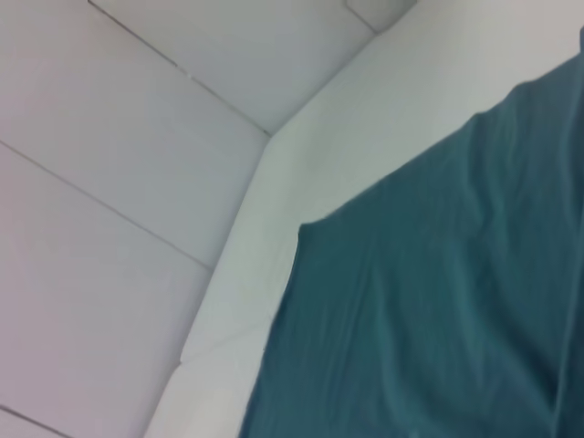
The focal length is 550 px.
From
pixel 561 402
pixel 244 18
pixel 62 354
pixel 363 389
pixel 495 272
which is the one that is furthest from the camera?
pixel 244 18

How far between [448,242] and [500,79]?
0.671ft

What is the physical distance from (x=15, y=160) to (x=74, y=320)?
315 millimetres

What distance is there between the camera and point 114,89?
1176mm

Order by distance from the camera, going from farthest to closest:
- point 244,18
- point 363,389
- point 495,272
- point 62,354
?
point 244,18 > point 62,354 > point 363,389 > point 495,272

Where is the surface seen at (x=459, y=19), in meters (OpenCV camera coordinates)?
(0.224, -0.279, 0.772)

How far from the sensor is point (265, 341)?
0.74 metres

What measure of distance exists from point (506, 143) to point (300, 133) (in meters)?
0.68

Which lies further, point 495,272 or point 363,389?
point 363,389

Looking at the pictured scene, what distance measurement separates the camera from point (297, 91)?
1226 millimetres

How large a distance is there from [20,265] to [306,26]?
0.68 metres

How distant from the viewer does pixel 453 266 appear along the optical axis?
480mm

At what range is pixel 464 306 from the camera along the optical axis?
1.445ft

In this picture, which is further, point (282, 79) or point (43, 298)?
point (282, 79)

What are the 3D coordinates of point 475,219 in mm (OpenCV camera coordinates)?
(157, -2, 491)

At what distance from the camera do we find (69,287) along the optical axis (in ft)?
3.23

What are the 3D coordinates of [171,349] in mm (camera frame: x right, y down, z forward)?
(-238, 243, 1047)

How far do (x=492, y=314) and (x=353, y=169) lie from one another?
42.1 centimetres

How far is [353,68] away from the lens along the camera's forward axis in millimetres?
1088

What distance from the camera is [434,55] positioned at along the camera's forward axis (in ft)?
2.55

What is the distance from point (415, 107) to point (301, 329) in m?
0.33

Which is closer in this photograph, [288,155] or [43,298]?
[43,298]

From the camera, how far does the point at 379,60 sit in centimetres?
97.4
